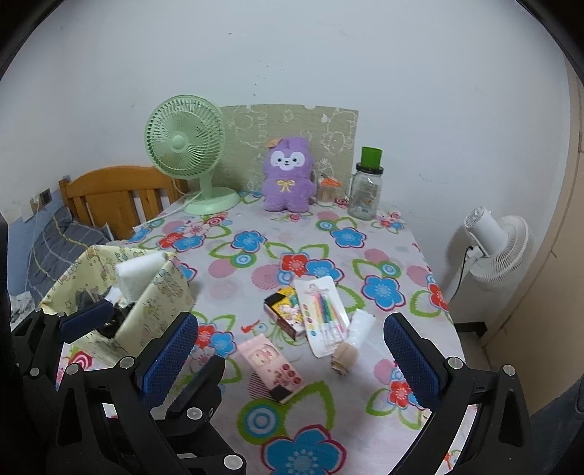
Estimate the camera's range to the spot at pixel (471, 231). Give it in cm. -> 53.1
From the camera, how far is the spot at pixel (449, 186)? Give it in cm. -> 59.7
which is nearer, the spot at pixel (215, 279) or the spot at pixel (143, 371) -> spot at pixel (143, 371)
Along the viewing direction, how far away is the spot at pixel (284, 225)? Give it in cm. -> 53.4
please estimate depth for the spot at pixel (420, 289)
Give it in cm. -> 35.7
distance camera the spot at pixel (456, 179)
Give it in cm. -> 57.8
